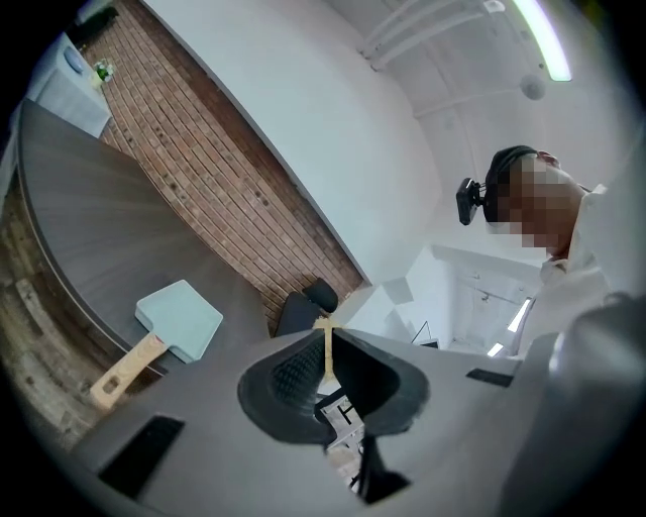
Prompt: camera to point 311,264 distance pls
Answer in a sentence.
Response: I'd estimate 1148 mm.

Prompt: How far off is point 250,248 from whoever took this picture? Answer in a sentence.
Response: It's 916 mm away.

Prompt: Tell me: point 299,220 or point 200,260, which is nearer the camera? Tell me briefly.
Response: Point 200,260, by the look of it.

Prompt: depth from camera for point 326,279
Answer in a sentence.
Response: I'd estimate 1242 mm.

Prompt: I'm checking: point 244,170 further than 400 mm from the camera?
Response: yes

Prompt: Please tell me the depth of point 262,122 as seen from the camera. Tell me briefly.
Response: Around 655 mm.

